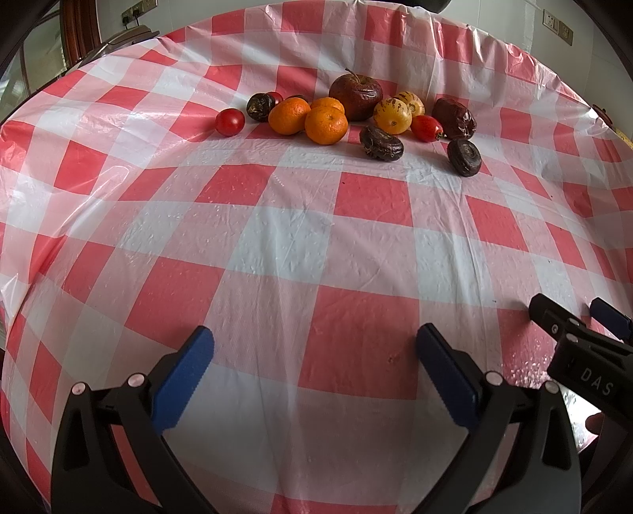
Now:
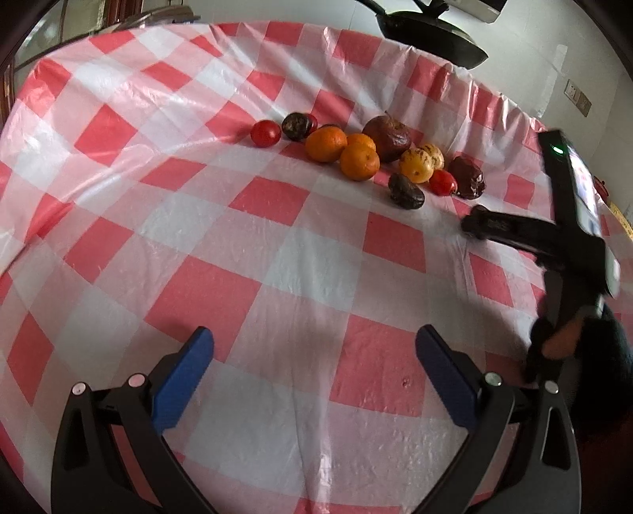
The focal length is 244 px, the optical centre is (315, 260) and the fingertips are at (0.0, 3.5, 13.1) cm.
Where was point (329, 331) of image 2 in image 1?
[296, 308]
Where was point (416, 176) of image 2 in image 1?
[394, 127]
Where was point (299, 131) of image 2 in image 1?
[263, 111]
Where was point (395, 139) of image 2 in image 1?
[363, 94]
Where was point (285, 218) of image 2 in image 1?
[249, 199]
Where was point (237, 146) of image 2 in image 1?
[206, 142]
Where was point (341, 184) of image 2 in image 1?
[310, 152]
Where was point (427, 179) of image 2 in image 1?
[407, 128]
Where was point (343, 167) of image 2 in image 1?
[309, 134]
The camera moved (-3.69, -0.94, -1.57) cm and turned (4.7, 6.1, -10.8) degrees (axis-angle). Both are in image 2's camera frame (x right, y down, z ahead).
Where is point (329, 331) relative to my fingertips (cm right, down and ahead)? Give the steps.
Match in image 1: (296, 308)
Lens distortion: small
Corrected for the turn = (296, 308) rotated by (-4.7, -6.1, 10.8) degrees = (258, 323)
Parallax in x = 258 - 329 = -71 px
Pixels from centre = 258 - 315 = -57 px
Depth = (focal length × move right - pixels from centre × move ahead) / parallax = (244 × (-3.69) - (-57) × (-1.57)) / (-71) = (-900.36 - 89.49) / (-71) = -989.85 / (-71) = 13.9 cm
Right of the camera ≈ 0.8 cm
Down from the camera ≈ 4.2 cm
Offset = (right, down, depth) - fingertips = (0.8, 4.2, 13.9) - (0.0, 3.5, 13.1) = (0.8, 0.7, 0.8) cm
Is that point where the fingertips would close? maybe
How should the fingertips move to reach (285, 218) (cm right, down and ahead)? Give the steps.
Match in image 1: (249, 199)
Lens distortion: small
Corrected for the turn = (249, 199) rotated by (-4.7, -6.1, 10.8) degrees = (233, 204)
Parallax in x = 233 - 285 = -52 px
Pixels from centre = 233 - 315 = -82 px
Depth = (focal length × move right - pixels from centre × move ahead) / parallax = (244 × (-3.69) - (-82) × (-1.57)) / (-52) = (-900.36 - 128.74) / (-52) = -1029.1 / (-52) = 19.8 cm
Right of the camera = (x - centre x) × depth / focal length = (285 - 315) × 19.8 / 244 = -2.4 cm
Down from the camera = (y - centre y) × depth / focal length = (218 - 260) × 19.8 / 244 = -3.4 cm
Offset = (right, down, depth) - fingertips = (-2.4, -3.4, 19.8) - (0.0, 3.5, 13.1) = (-2.4, -6.9, 6.7) cm
Is that point where the fingertips would close? no
